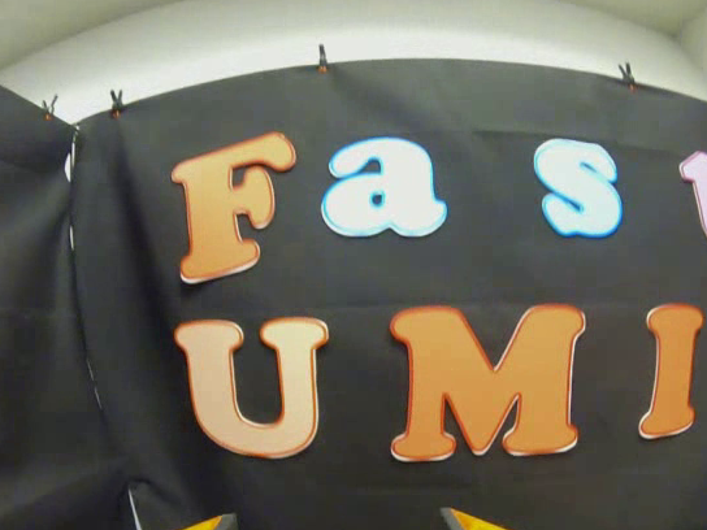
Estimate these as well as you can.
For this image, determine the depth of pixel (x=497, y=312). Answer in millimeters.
Its depth is about 699 mm.
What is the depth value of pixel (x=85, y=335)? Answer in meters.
Close to 0.782 m.
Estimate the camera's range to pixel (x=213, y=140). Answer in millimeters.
I'd estimate 833 mm.
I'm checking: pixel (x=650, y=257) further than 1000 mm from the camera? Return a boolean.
false
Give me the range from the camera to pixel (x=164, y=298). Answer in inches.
The camera is 30.8 in from pixel (x=164, y=298).
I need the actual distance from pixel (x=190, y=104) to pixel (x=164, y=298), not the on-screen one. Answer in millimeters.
Around 516 mm.
